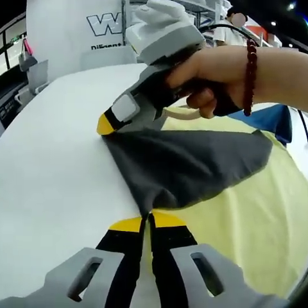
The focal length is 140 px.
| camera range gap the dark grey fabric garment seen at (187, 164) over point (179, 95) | 2.5 cm |
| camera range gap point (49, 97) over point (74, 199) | 24.3 cm |
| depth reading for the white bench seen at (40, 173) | 14.6 cm |
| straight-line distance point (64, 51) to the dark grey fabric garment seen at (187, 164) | 263.4 cm |
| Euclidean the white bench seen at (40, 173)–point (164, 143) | 19.0 cm |
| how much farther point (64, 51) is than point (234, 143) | 122.0 cm |
